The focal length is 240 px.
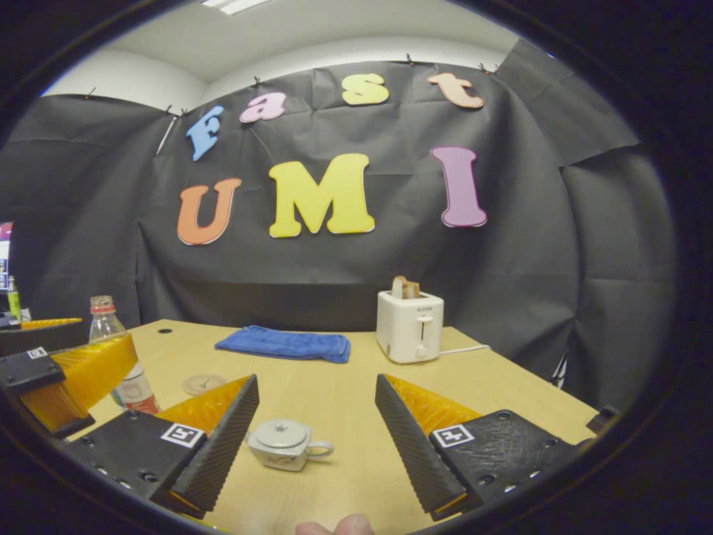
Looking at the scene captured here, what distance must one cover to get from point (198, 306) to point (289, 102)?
43.25 inches

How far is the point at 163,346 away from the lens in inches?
18.43

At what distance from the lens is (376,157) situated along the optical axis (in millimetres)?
741

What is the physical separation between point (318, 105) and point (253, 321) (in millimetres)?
1040

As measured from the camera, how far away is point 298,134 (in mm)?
782

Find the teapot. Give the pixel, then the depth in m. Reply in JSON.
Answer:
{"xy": [285, 444], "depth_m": 0.161}

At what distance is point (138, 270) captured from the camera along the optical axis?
73.8cm

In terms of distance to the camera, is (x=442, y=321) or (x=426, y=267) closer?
(x=442, y=321)

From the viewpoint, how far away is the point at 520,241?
650 millimetres

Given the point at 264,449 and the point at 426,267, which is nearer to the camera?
the point at 264,449

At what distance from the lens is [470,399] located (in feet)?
1.058

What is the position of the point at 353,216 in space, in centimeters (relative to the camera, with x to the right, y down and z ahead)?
(-0.5, -18.6, 75.1)

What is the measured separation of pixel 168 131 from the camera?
839 mm

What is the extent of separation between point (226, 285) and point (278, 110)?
898mm

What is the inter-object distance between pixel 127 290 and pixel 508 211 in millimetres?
1554

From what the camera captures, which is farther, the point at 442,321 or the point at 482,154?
the point at 482,154

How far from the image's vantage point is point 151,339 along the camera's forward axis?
19.29 inches

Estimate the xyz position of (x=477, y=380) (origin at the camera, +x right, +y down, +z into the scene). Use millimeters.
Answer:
(261, 254, 390)
